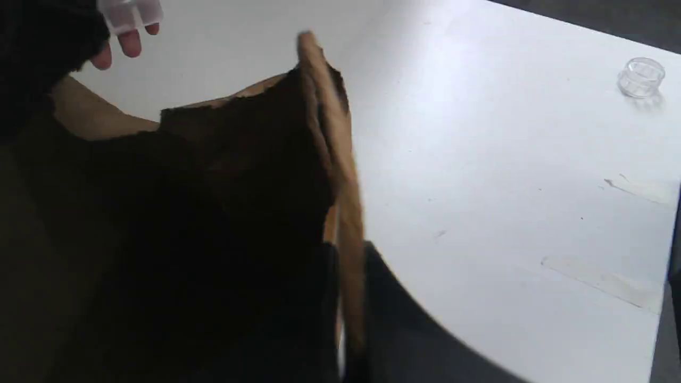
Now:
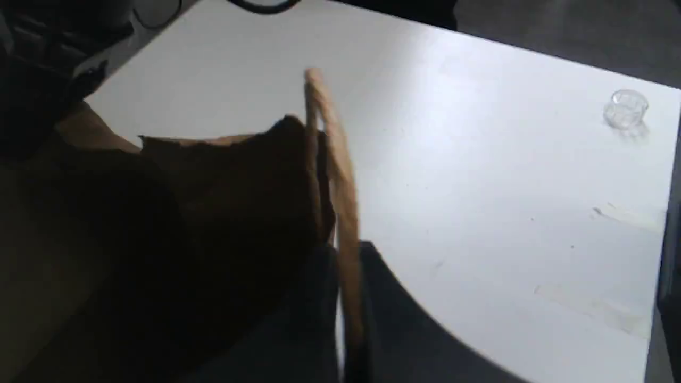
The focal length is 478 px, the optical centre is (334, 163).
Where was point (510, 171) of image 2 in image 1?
[518, 139]
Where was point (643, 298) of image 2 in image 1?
[654, 273]
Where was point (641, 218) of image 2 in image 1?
[654, 190]
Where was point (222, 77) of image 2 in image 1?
[215, 36]
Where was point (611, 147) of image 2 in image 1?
[624, 116]
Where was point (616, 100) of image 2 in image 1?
[631, 68]
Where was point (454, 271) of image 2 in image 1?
[457, 241]
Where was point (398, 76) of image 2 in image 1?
[402, 38]
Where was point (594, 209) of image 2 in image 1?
[605, 181]
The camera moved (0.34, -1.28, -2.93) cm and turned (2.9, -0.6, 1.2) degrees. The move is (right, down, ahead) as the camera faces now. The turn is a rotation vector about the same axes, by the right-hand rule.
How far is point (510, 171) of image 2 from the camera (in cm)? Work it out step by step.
In image 1: (518, 139)
Lens distortion: small
With the camera's turn undone = (518, 139) rotated by (-2.9, 0.6, -1.2) degrees = (523, 159)
Disparity in x = 523 − 510 = 13 px
Pixels from centre = 523 − 334 = 189 px
Depth = (focal length × move right − pixels from centre × move ahead) / disparity = (478 × 0.34 − 189 × (-2.93)) / 13 = (162.52 − (-553.77)) / 13 = 716.29 / 13 = 55.1 cm
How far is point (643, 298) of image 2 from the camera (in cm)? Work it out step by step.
In image 1: (654, 273)
Lens distortion: small
With the camera's turn undone = (654, 273) rotated by (-2.9, 0.6, -1.2) degrees = (668, 293)
Disparity in x = 668 − 643 = 25 px
Pixels from centre = 668 − 334 = 334 px
Depth = (focal length × move right − pixels from centre × move ahead) / disparity = (478 × 0.34 − 334 × (-2.93)) / 25 = (162.52 − (-978.62)) / 25 = 1141.14 / 25 = 45.6 cm
